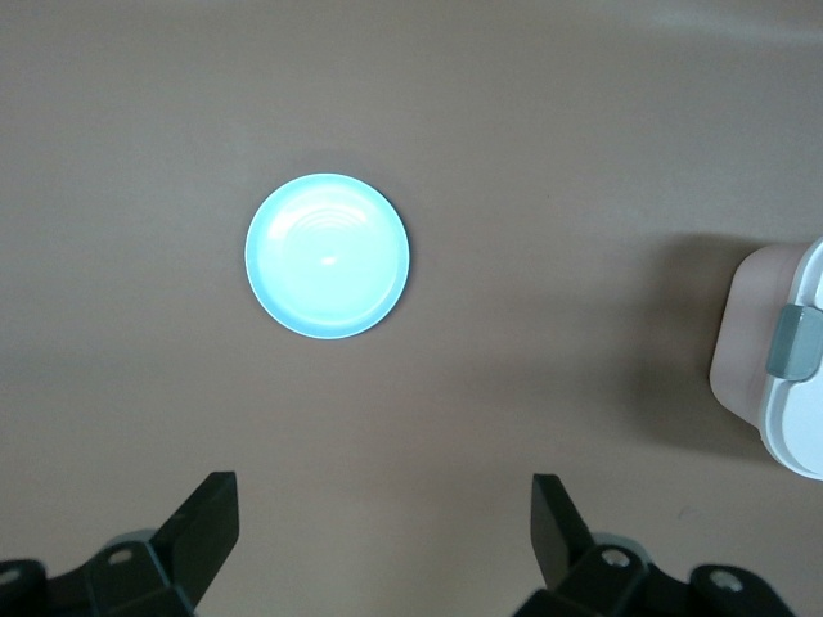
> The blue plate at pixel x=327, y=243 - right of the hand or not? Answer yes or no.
no
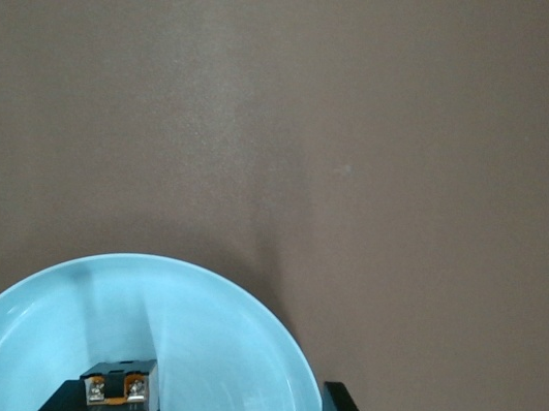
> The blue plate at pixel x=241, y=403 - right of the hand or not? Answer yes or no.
yes
